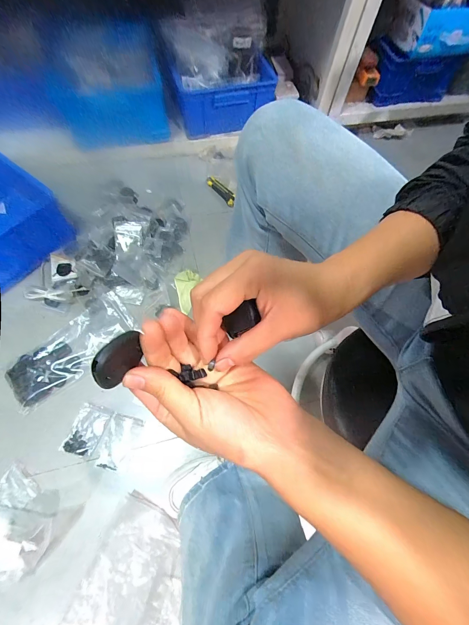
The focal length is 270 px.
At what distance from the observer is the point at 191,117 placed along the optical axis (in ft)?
2.788

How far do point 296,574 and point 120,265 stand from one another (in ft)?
2.226

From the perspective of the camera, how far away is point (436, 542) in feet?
0.513

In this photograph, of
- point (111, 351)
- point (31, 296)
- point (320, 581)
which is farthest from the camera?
point (31, 296)

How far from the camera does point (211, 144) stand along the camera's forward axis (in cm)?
92.2

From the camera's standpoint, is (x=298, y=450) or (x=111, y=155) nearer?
(x=298, y=450)

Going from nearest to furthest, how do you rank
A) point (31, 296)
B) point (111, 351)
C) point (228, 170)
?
point (111, 351) → point (31, 296) → point (228, 170)

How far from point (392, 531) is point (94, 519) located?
0.565 metres

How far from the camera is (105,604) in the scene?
0.467 m

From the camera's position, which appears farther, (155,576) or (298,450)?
(155,576)

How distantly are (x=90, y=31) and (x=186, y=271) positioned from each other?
69.9 centimetres

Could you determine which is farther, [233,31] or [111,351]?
[233,31]

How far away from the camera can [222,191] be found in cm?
87.6

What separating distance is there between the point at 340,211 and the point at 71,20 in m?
0.941

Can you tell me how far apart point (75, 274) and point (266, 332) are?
0.675 metres

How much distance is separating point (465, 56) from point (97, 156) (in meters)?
1.283

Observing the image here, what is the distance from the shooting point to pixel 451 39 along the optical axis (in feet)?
2.770

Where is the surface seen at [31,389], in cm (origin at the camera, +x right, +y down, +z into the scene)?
(-43.2, 16.4, 58.2)

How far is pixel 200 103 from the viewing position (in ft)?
2.695

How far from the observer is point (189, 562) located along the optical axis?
323 mm

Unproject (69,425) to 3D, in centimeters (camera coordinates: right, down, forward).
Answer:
(-34.9, 23.8, 57.8)

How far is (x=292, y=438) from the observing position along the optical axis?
0.554 ft

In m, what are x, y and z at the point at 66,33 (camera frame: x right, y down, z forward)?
(-0.468, -0.776, 0.744)
